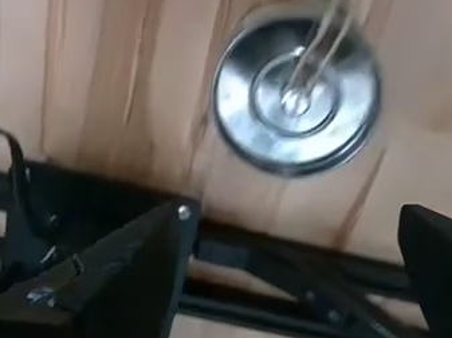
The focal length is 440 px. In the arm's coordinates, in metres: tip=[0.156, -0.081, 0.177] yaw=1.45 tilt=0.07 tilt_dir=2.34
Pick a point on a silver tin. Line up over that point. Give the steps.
Silver tin: at (294, 94)
Where the gripper would land: (262, 135)
Offset right in the image ~ 0.015 m
Offset up in the image ~ 0.019 m
Image right, in the arm's axes = (cos(yaw), sin(yaw)) = (cos(1.45), sin(1.45)) = (0.121, 0.993)
Image up, in the arm's axes = (-sin(yaw), cos(yaw)) = (-0.993, 0.121)
Move = offset right * image right + offset up * image up = 0.015 * (0.121, 0.993) + 0.019 * (-0.993, 0.121) = (-0.017, 0.017) m
New position = tip + move = (0.156, -0.081) + (-0.017, 0.017) = (0.139, -0.064) m
Distance to move = sqrt((-0.017)**2 + 0.017**2) = 0.024 m
Lined up before the move (within 0.02 m)? 0.024 >= 0.02, so no
